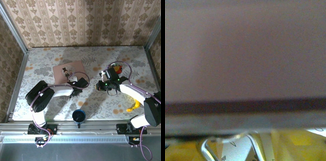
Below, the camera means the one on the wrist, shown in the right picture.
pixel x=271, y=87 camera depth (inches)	4
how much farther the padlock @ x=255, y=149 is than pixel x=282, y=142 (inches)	1
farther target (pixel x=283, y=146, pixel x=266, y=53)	pixel x=266, y=53
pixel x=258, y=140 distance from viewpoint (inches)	4
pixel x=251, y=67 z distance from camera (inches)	4
